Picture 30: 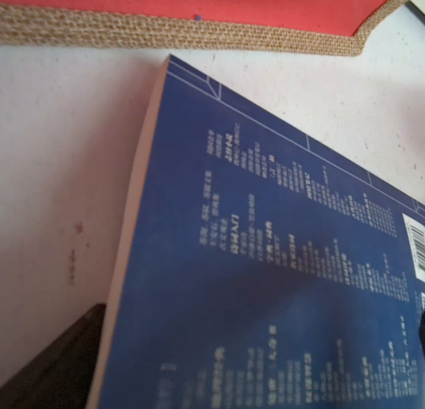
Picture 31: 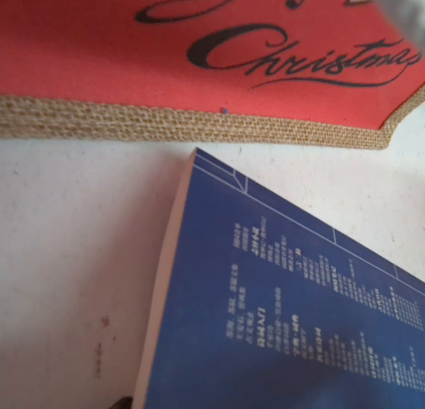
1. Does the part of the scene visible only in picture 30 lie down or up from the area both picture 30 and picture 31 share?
down
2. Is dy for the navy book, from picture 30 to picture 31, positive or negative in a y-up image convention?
negative
